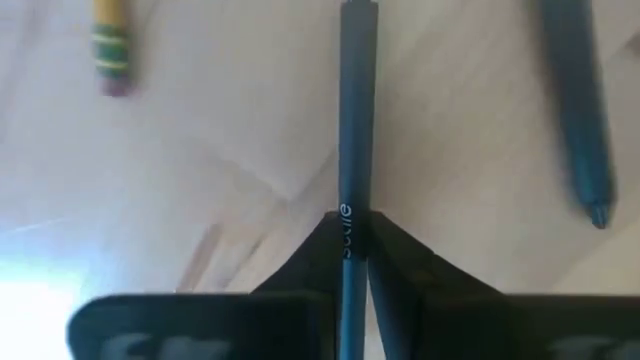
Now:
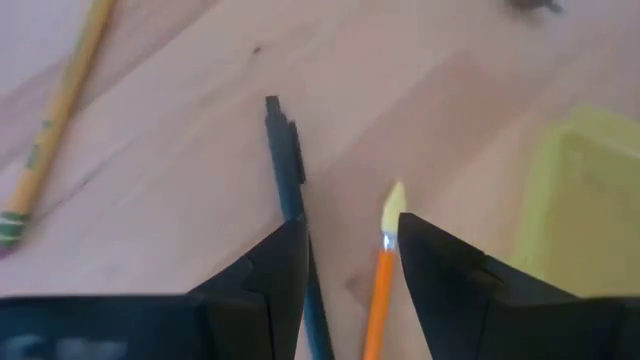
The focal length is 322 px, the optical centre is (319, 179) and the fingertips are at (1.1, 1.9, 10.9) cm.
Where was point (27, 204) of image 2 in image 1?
[117, 13]
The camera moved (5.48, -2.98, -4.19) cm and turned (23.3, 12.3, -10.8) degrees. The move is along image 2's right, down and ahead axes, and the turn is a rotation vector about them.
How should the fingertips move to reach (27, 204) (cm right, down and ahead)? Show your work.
In image 1: (117, 13)
Lens distortion: small
Corrected for the turn = (117, 13) rotated by (-23.3, -12.3, 10.8) degrees = (70, 104)
Shift in y = 104 - 204 = -100 px
Pixels from centre = 104 - 179 = -75 px
Depth = (focal length · move down - pixels from centre · move ahead) / shift = (322 · (-2.98) - (-75) · (-4.19)) / (-100) = (-959.56 - 314.25) / (-100) = -1273.81 / (-100) = 12.7 cm
Right of the camera ≈ -11.7 cm
Down from the camera ≈ 1.0 cm
Offset = (right, down, depth) - fingertips = (-11.7, 1.0, 12.7) - (1.1, 1.9, 10.9) = (-12.8, -0.9, 1.8) cm
If I closed now, would that point be between the fingertips? no
